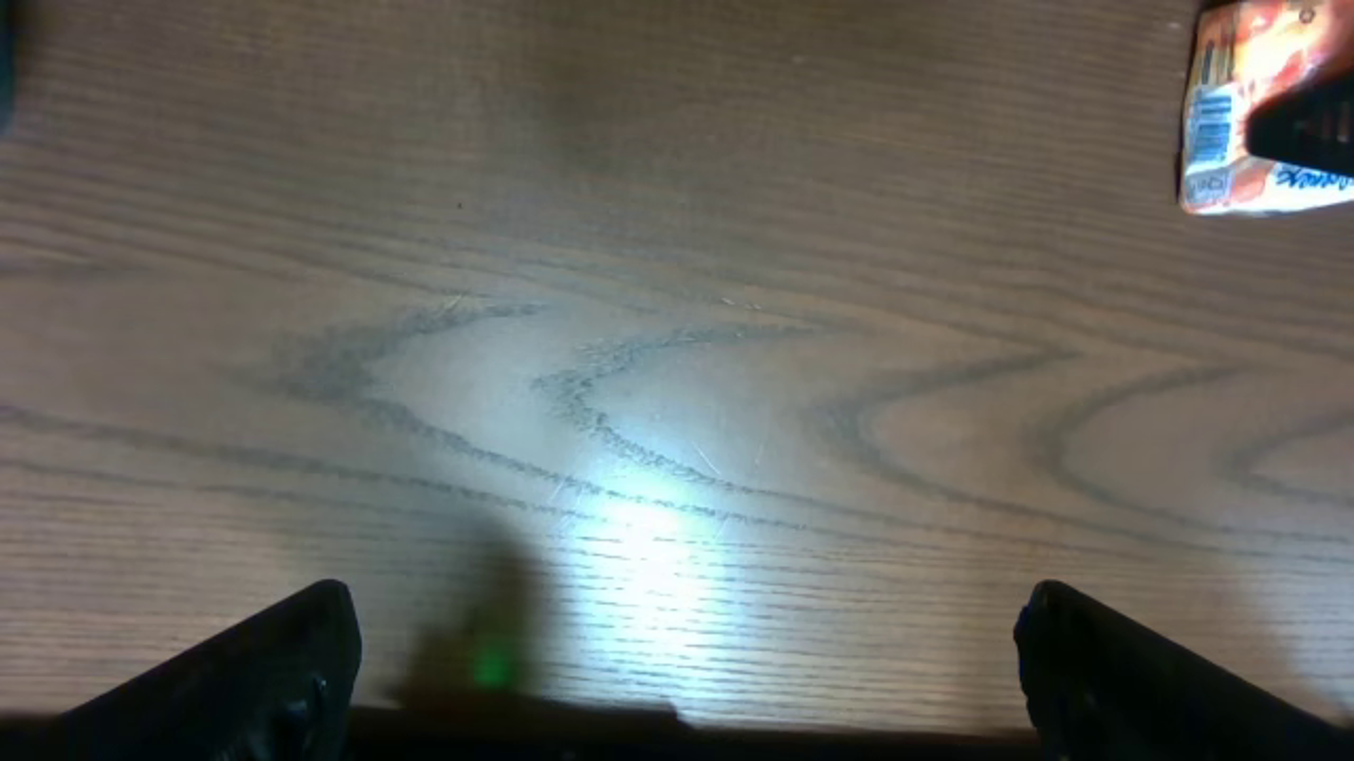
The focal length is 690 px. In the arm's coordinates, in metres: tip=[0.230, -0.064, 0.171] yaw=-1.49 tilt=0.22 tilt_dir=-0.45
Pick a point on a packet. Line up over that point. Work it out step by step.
Packet: at (1266, 43)
Going straight down, the gripper lands at: (626, 346)
Offset right in the picture: about 0.233 m
Offset up in the picture: about 0.116 m
Picture right, in the arm's axes = (cos(yaw), sin(yaw)) = (cos(-1.49), sin(-1.49)) = (0.081, -0.997)
Picture up, in the arm's axes = (-sin(yaw), cos(yaw)) = (0.997, 0.081)
Move = offset right * picture right + offset up * picture up = 0.233 * (0.081, -0.997) + 0.116 * (0.997, 0.081) = (0.135, -0.223) m
Goal = tip + move = (0.230, -0.064) + (0.135, -0.223) = (0.365, -0.287) m
Distance to move = sqrt(0.135^2 + (-0.223)^2) = 0.261 m
Lined up before the move (within 0.02 m)? 0.261 >= 0.02, so no
